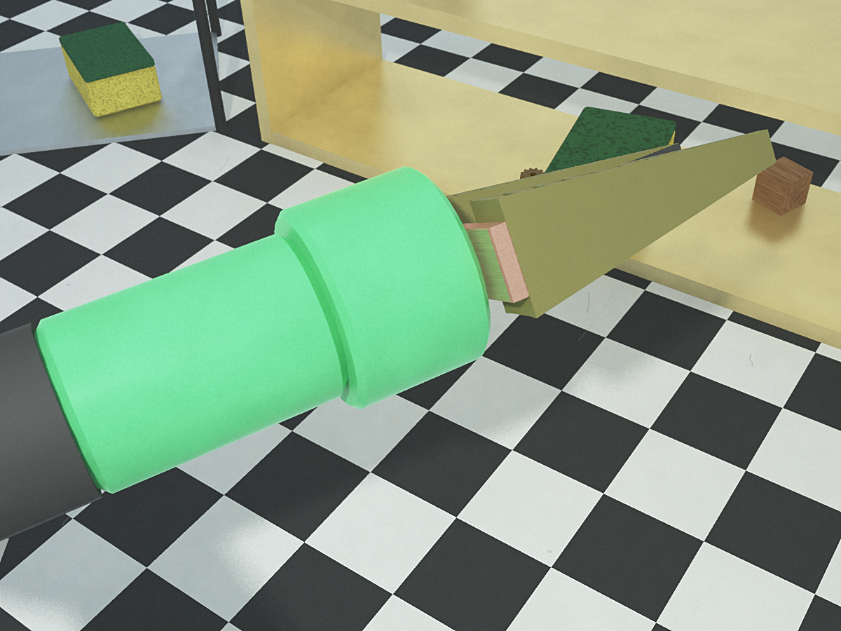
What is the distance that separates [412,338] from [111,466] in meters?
0.090

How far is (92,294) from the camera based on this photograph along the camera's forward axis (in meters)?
0.724

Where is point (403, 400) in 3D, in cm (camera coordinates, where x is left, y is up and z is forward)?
(1.1, -5.3, 63.2)

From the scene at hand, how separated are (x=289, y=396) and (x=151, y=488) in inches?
12.83

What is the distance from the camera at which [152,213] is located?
0.801m

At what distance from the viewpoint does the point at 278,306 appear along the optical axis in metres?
0.283

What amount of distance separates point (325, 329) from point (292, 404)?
0.025 m

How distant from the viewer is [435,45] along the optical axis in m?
1.013

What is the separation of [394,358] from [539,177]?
10.5 centimetres

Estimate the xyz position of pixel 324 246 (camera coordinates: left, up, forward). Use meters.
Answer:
(0.027, 0.019, 0.286)

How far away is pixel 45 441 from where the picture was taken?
0.263 m

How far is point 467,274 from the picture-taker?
0.962 feet

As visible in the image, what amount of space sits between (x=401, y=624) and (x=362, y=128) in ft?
1.564

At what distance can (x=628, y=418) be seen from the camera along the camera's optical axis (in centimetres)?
61.4

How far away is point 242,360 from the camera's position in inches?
10.99

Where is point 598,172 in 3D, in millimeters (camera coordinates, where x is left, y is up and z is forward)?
(-53, 43, 301)

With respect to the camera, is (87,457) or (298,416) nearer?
(87,457)

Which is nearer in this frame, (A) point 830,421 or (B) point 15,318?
(A) point 830,421

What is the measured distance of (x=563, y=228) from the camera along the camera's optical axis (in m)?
0.293

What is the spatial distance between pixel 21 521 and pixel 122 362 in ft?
0.167

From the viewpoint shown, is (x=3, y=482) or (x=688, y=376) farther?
(x=688, y=376)

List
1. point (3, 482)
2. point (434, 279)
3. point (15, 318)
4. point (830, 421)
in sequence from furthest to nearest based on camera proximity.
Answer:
1. point (15, 318)
2. point (830, 421)
3. point (434, 279)
4. point (3, 482)

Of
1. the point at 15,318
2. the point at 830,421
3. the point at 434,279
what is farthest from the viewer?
the point at 15,318
